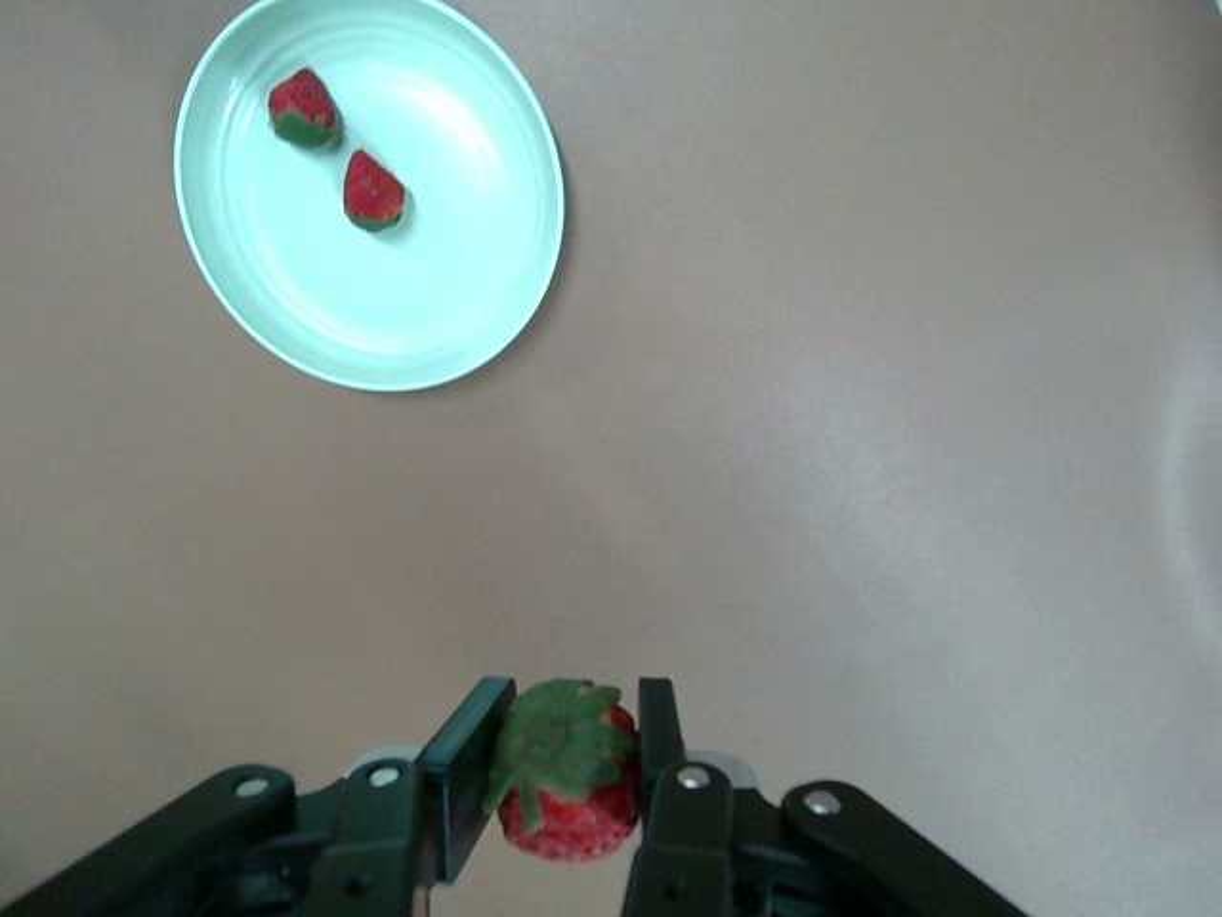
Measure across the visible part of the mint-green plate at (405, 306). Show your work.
Actual size ≈ 19.7 cm
Edge pixels: (178, 194), (562, 194)
Size in the image = 562 - 178 = 384 px
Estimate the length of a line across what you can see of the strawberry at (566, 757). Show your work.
Actual size ≈ 3.1 cm
Edge pixels: (556, 861), (574, 680)
Size in the image = sqrt((574 - 556)^2 + (861 - 680)^2) = 182 px
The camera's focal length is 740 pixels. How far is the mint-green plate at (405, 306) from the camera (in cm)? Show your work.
Distance = focal length * actual size / size in the image = 740 * 19.7 / 384 = 38.0 cm
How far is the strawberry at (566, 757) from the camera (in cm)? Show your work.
Distance = focal length * actual size / size in the image = 740 * 3.1 / 182 = 12.6 cm
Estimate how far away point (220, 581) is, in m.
0.482
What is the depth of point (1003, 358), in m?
0.435
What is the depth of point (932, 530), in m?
0.474
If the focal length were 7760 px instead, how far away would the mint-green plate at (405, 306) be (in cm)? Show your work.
Distance = focal length * actual size / size in the image = 7760 * 19.7 / 384 = 398.1 cm
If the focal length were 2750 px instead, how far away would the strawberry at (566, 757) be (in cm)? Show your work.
Distance = focal length * actual size / size in the image = 2750 * 3.1 / 182 = 46.8 cm
